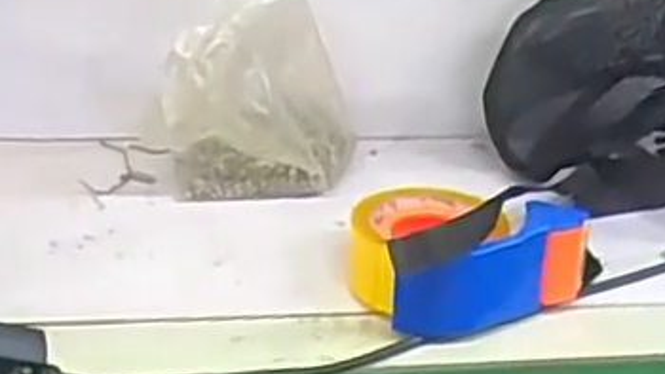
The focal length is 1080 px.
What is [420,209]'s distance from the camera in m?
0.762

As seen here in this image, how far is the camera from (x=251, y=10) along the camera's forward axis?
76.0cm

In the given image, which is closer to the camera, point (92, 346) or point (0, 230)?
point (92, 346)

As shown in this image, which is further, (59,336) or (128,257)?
(128,257)

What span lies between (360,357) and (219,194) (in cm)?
20.4

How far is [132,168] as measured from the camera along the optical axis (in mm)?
850

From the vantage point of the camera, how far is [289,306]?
2.340 feet

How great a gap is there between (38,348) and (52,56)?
28.3 centimetres

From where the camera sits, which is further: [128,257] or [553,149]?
[553,149]

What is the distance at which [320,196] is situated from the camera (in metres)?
0.830

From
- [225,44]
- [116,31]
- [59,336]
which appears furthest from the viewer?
[116,31]

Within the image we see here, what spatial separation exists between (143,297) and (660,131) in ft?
1.602

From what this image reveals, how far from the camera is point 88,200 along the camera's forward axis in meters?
0.807

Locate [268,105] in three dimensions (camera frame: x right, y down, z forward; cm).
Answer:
(-4.7, -6.0, 79.6)

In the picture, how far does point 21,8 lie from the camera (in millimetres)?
796

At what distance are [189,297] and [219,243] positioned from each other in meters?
0.063

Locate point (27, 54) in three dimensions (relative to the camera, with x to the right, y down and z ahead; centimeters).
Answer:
(-22.5, -9.8, 80.1)

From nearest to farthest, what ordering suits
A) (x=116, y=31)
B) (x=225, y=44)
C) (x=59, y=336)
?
1. (x=59, y=336)
2. (x=225, y=44)
3. (x=116, y=31)

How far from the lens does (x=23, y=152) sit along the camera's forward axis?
0.848 metres

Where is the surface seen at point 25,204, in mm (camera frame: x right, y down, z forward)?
(-225, 13, 796)

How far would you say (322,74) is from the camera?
82.4 centimetres

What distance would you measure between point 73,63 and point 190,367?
0.924 ft

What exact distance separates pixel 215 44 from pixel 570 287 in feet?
0.966
